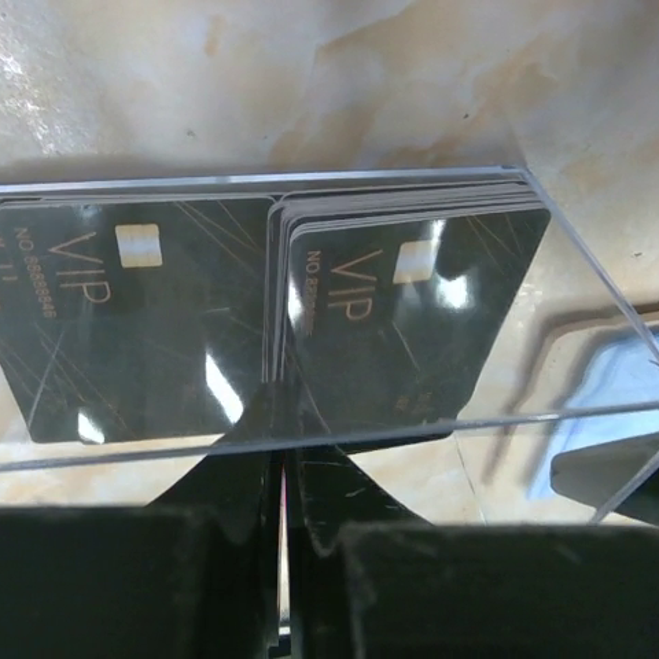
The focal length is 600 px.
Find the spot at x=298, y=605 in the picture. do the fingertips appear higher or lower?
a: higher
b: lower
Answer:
a
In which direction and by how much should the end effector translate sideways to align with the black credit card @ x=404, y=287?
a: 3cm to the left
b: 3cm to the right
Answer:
b
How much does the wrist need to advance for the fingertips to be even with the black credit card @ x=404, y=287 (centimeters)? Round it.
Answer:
1cm
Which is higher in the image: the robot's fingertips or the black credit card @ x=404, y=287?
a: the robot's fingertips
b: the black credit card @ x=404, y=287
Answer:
b
